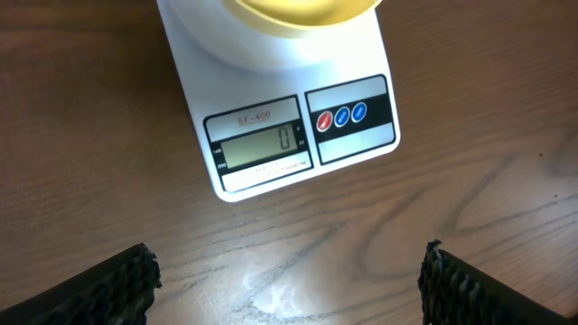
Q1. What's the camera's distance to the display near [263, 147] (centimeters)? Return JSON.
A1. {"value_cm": 20.7}

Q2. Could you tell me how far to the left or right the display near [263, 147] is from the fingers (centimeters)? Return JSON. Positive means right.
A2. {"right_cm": -1.9}

